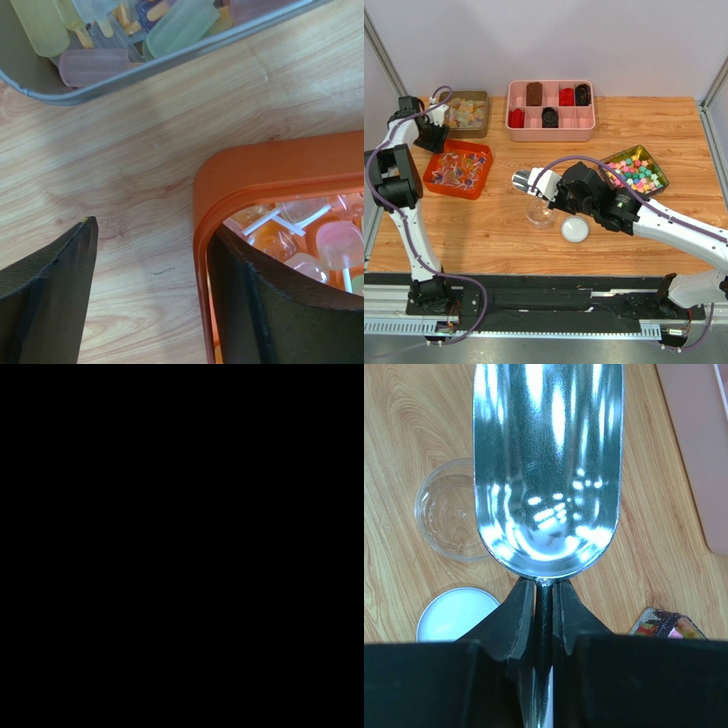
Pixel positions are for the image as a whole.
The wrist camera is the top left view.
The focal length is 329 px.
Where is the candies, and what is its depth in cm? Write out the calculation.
Location: (341, 243)
Edge pixels: (327, 267), (363, 238)
Apparent size = √((363 - 327)² + (267 - 238)²) = 46 px
Actual size ≈ 2.1 cm
Depth = focal length × actual size / apparent size = 329 × 2.1 / 46 = 15.0 cm
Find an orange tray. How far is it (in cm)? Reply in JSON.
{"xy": [319, 151], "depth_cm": 12.0}
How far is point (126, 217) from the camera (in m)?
0.168
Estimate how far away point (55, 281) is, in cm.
8.5
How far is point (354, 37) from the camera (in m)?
0.131
